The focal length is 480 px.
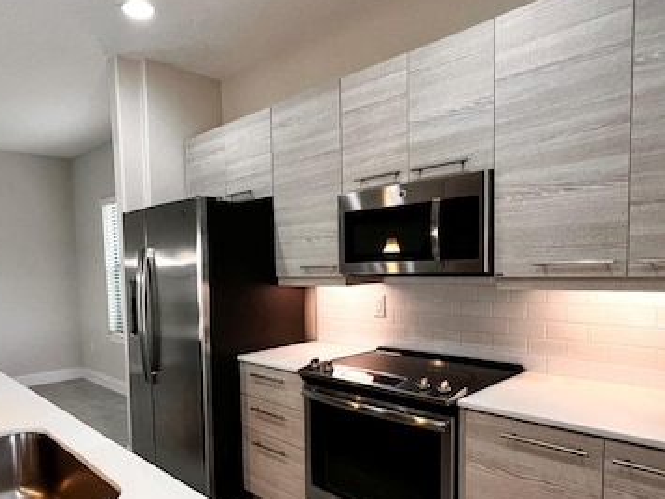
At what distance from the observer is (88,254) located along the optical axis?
5.66 meters

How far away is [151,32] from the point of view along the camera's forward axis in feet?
9.35

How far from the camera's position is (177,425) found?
2.73 meters

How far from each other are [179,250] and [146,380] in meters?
0.92

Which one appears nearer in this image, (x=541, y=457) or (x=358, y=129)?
(x=541, y=457)

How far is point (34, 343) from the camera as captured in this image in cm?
546

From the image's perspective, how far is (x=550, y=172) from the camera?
6.25 feet

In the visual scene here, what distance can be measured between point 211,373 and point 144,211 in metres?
1.11

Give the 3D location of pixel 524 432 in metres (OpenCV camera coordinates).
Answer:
(0.63, 0.62, 1.66)

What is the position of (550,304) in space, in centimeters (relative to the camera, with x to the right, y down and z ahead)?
(91, 25, 220)

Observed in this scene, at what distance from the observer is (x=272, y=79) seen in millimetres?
3394

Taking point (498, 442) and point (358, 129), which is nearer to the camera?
point (498, 442)

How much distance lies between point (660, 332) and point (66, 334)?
607cm

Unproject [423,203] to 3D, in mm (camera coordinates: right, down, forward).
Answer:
(373, -181, 2194)

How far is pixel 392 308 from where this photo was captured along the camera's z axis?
271 centimetres

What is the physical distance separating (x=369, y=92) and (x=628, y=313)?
144 centimetres

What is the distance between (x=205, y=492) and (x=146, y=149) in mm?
2204

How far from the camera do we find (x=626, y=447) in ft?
4.88

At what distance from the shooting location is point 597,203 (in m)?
1.81

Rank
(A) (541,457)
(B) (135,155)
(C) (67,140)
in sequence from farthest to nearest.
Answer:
(C) (67,140), (B) (135,155), (A) (541,457)

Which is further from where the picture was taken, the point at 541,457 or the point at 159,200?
the point at 159,200

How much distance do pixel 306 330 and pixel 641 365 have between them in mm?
1751

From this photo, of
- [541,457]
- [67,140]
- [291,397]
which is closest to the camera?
[541,457]
